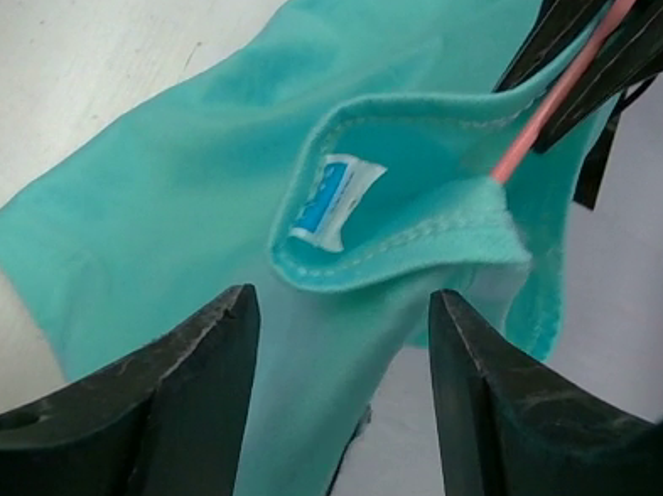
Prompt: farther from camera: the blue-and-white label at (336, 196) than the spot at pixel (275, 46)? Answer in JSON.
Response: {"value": false}

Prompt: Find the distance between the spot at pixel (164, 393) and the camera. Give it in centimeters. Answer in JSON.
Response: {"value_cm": 9.0}

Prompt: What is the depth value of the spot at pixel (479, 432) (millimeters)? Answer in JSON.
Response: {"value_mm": 84}

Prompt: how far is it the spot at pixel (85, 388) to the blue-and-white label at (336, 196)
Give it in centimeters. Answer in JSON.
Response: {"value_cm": 8.6}

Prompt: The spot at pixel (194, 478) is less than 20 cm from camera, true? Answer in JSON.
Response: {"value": true}

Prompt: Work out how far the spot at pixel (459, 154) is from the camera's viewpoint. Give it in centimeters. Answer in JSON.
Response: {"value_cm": 16.0}

